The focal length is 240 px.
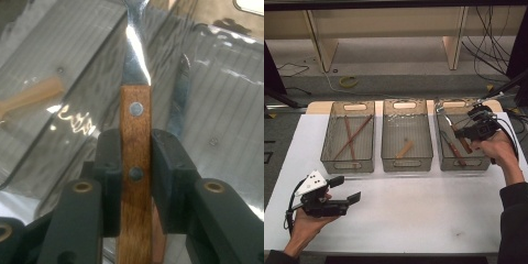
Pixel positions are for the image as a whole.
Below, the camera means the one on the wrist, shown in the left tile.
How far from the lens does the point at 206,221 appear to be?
0.062m

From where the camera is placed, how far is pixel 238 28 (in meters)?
0.264

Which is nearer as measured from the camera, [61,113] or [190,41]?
[61,113]

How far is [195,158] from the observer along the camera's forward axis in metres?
0.222

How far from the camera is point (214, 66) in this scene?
0.844 ft

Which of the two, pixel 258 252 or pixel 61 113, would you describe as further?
pixel 61 113

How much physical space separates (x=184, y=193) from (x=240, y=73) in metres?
0.217

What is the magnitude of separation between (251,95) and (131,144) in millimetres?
198

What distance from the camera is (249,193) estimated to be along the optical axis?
8.22 inches

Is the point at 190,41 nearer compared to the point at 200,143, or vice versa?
the point at 200,143

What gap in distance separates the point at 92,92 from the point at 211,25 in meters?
0.168

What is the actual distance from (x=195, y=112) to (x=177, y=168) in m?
0.177

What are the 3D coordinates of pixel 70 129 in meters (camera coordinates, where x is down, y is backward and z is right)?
(-0.002, -0.195, -0.051)

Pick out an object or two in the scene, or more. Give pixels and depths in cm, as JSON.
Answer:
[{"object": "metal utensil", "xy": [134, 132], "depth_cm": 8.7}]

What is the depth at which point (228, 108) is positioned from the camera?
0.783ft

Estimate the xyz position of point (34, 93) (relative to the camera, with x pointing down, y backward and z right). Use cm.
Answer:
(-4.0, -24.7, -10.4)

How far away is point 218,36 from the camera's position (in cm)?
27.1

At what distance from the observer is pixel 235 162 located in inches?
8.63
